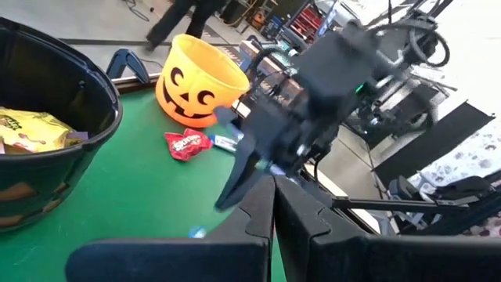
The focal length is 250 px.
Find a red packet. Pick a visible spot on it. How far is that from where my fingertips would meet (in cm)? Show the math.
Where the fingertips would meet: at (275, 187), depth ~ 11.0 cm
Red packet: at (189, 143), depth ~ 45.8 cm
Forward = object depth - fingertip depth = 45.8 - 11.0 = 34.8 cm
Right of the fingertips ~ -12.4 cm
Down from the fingertips ~ -1.8 cm
Distance = sqrt(forward**2 + right**2 + down**2) = sqrt(34.8**2 + (-12.4)**2 + (-1.8)**2) = 37.0 cm
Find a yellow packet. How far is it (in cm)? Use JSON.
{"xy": [34, 132], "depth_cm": 23.9}
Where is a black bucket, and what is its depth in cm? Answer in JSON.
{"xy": [55, 83], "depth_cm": 28.0}
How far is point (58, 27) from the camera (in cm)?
202.1
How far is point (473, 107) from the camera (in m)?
3.21
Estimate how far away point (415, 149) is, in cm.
361.0
